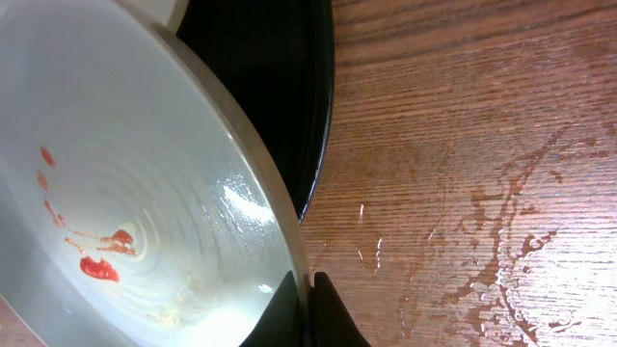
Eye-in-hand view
Query: In this photo, does point <550, 319> lie less than 70 millimeters from the point the shot was taken from? Answer yes or no.
Result: No
Query: what is distance of point <383, 253> to the camera
Result: About 171 millimeters
Query: Tell me if point <554, 184> is nearer to the camera than 200 millimeters. Answer yes or no.
Result: Yes
Query: Which sits further from the lens, point <350, 311> or point <438, 81>?
Result: Point <350, 311>
Query: Is the camera closer to point <512, 196> than to point <85, 144>? Answer yes or no.
Result: No
